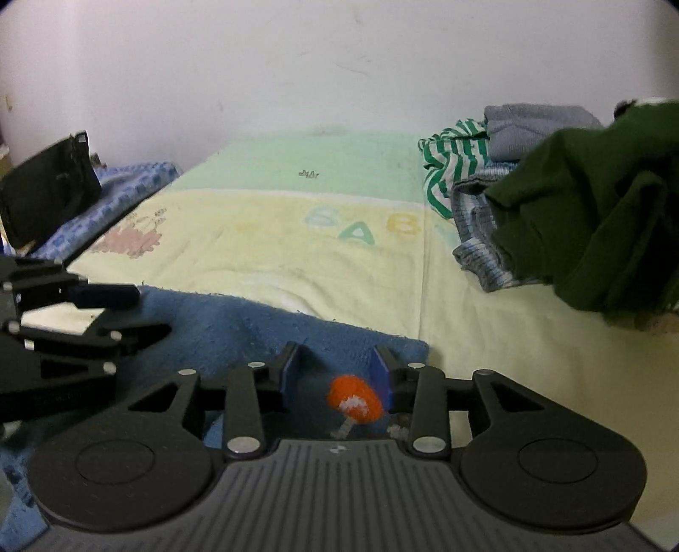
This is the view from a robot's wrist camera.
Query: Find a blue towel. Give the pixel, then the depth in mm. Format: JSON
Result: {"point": [255, 323], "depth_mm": 163}
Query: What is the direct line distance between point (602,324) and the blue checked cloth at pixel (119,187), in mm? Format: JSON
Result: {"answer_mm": 789}
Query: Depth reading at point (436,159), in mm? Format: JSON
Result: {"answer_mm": 347}
